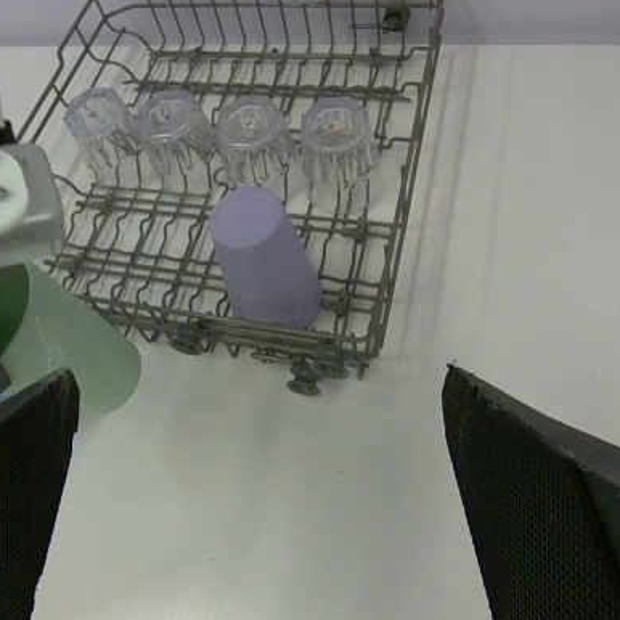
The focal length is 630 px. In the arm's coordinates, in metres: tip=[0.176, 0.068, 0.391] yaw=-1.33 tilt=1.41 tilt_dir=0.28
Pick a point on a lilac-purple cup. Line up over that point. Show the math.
Lilac-purple cup: pixel (272, 281)
Spot straight below the gripper: (368, 576)
Error right in the picture: about -0.053 m
Error up in the picture: about 0.213 m
Picture right, in the arm's axes = (cos(yaw), sin(yaw)) = (cos(-1.33), sin(-1.33)) = (0.238, -0.971)
Picture up, in the arm's axes = (-sin(yaw), cos(yaw)) = (0.971, 0.238)
Move = error right * picture right + error up * picture up = -0.053 * (0.238, -0.971) + 0.213 * (0.971, 0.238) = (0.194, 0.102) m
New position = tip + move = (0.176, 0.068) + (0.194, 0.102) = (0.370, 0.170) m
Distance to move = sqrt(0.194^2 + 0.102^2) = 0.219 m
Lined up before the move (within 0.02 m)? 0.219 >= 0.02, so no
